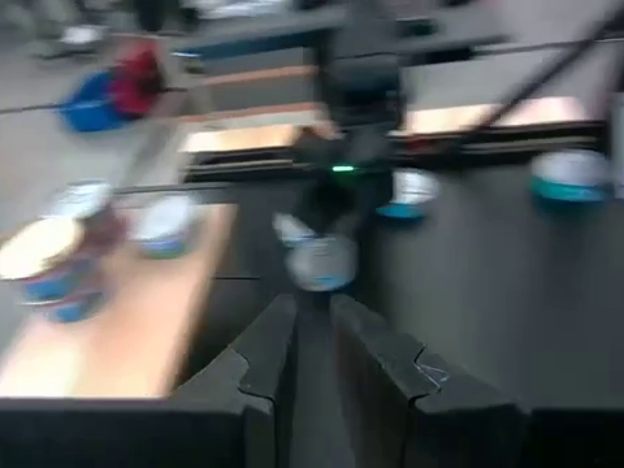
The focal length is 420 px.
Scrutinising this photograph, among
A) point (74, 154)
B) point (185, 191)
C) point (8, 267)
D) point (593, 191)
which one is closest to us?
point (8, 267)

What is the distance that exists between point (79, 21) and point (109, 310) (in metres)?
4.85

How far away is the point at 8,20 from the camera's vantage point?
14.148 ft

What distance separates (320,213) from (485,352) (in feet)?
0.82

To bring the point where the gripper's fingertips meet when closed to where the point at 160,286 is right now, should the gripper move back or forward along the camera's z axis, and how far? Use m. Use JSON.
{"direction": "forward", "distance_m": 0.341}

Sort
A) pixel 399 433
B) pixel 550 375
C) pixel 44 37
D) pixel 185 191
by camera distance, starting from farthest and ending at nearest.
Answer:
pixel 44 37, pixel 185 191, pixel 550 375, pixel 399 433

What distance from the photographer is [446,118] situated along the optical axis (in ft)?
2.71

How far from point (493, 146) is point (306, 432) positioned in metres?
0.55

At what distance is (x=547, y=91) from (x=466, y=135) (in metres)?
0.23

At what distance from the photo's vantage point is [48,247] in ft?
1.32

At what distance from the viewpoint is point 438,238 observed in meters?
0.63

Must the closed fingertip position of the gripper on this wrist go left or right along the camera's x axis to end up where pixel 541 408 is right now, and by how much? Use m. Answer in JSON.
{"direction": "right", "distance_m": 0.019}

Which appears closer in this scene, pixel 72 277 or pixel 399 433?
pixel 399 433

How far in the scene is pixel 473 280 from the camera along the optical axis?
0.57 m

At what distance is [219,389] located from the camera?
0.06 meters

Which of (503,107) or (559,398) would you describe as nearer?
(559,398)

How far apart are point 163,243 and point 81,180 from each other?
7.894ft

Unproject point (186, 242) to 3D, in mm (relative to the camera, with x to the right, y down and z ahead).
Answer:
(-145, 10, 473)

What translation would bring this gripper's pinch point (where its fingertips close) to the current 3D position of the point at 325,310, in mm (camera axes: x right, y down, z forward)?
(17, 83, 463)

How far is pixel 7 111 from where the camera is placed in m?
3.40

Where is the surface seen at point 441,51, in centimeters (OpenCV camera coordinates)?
(27.5, -39.2, 93.0)

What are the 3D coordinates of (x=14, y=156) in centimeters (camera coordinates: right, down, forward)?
(-213.7, -55.8, 283.4)

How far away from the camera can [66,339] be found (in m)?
0.42

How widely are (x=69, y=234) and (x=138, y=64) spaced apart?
2763 millimetres

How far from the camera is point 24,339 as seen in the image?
0.43m

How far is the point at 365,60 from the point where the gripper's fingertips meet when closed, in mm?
389

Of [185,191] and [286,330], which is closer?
[286,330]
